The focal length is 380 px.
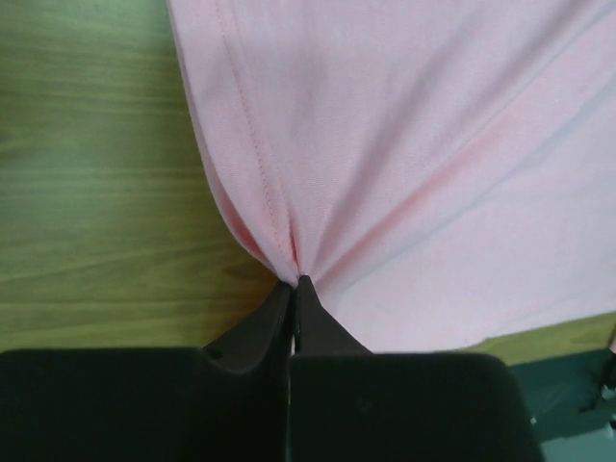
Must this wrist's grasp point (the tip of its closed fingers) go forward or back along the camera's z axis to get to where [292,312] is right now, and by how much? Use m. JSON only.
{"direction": "back", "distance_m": 0.041}

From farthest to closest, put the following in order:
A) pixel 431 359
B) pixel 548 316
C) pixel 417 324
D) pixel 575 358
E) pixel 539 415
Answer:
pixel 539 415 > pixel 575 358 > pixel 548 316 > pixel 417 324 > pixel 431 359

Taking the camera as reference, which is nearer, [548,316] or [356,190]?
[356,190]

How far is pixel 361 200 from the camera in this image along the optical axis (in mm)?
203

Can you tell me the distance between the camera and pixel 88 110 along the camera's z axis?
153 mm

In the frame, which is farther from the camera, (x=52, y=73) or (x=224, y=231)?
(x=224, y=231)

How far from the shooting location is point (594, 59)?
0.702 feet

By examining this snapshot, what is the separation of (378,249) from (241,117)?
0.343ft

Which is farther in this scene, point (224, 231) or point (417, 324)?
point (417, 324)

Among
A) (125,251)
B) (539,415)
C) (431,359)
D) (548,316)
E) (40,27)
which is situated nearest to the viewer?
(431,359)

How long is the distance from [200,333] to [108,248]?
0.070 metres

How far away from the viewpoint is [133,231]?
0.179 m

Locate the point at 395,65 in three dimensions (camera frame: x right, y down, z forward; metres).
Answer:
(0.041, -0.083, 0.183)

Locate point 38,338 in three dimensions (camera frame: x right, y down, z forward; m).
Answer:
(-0.136, 0.051, 0.186)

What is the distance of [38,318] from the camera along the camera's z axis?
182 millimetres

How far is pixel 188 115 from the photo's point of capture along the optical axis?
0.165m

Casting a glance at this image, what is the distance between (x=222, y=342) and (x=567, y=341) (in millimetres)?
370

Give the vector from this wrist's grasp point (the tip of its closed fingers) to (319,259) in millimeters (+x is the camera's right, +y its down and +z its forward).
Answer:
(10, -4, 54)

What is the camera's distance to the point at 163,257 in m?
0.189

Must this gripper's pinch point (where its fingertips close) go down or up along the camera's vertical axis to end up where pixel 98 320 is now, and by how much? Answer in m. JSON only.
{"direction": "down", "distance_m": 0.027}

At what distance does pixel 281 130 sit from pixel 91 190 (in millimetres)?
90

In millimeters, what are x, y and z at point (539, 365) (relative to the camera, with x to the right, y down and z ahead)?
(212, 119, 345)

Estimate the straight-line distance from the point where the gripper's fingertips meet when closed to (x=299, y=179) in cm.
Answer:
6.1

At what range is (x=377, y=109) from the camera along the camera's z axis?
7.46 inches

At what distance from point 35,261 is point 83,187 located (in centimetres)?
4.3

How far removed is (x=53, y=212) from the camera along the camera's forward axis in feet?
0.540

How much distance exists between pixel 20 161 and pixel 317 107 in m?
0.129
